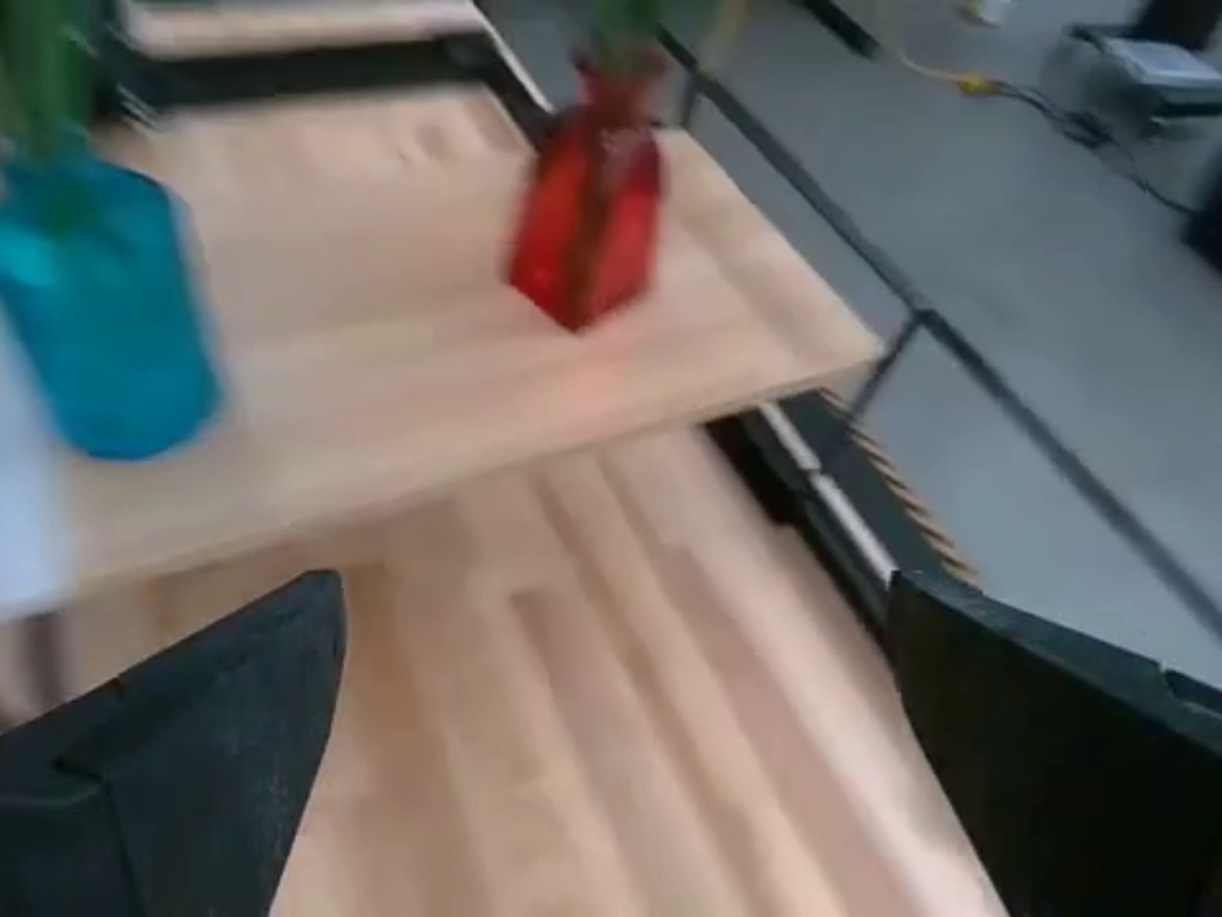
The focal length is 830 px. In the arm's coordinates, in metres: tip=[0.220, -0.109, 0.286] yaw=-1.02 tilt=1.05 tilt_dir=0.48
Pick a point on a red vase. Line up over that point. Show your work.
Red vase: at (586, 217)
Going straight down, the gripper lands: below the picture
Offset right in the picture ≈ 0.014 m
Offset up in the picture ≈ 0.232 m
Picture right, in the arm's axes = (cos(yaw), sin(yaw)) = (cos(-1.02), sin(-1.02)) = (0.523, -0.852)
Picture up, in the arm's axes = (-sin(yaw), cos(yaw)) = (0.852, 0.523)
Move = offset right · picture right + offset up · picture up = 0.014 · (0.523, -0.852) + 0.232 · (0.852, 0.523) = (0.205, 0.109) m
Goal = tip + move = (0.220, -0.109) + (0.205, 0.109) = (0.425, 0.000) m
Distance to move = √(0.205² + 0.109²) = 0.232 m
Lined up before moving (within 0.02 m)? 0.232 ≥ 0.02, so no
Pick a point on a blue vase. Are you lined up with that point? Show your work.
Blue vase: at (103, 294)
Going straight down, the gripper lands: below the picture
Offset right in the picture ≈ -0.137 m
Offset up in the picture ≈ 0.139 m
Picture right, in the arm's axes = (cos(yaw), sin(yaw)) = (cos(-1.02), sin(-1.02)) = (0.523, -0.852)
Picture up, in the arm's axes = (-sin(yaw), cos(yaw)) = (0.852, 0.523)
Move = offset right · picture right + offset up · picture up = -0.137 · (0.523, -0.852) + 0.139 · (0.852, 0.523) = (0.047, 0.189) m
Goal = tip + move = (0.220, -0.109) + (0.047, 0.189) = (0.267, 0.080) m
Distance to move = √(0.047² + 0.189²) = 0.195 m
Lined up (within 0.02 m)? 0.195 ≥ 0.02, so no
